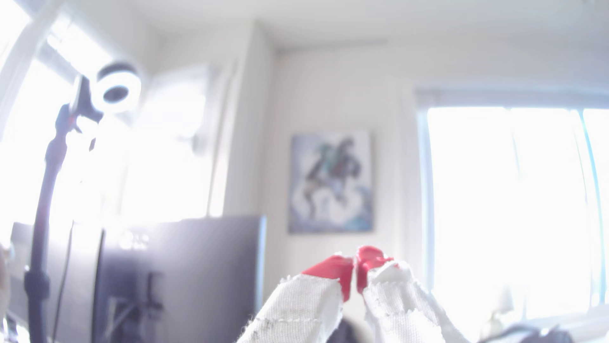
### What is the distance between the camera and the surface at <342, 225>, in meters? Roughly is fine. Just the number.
2.2

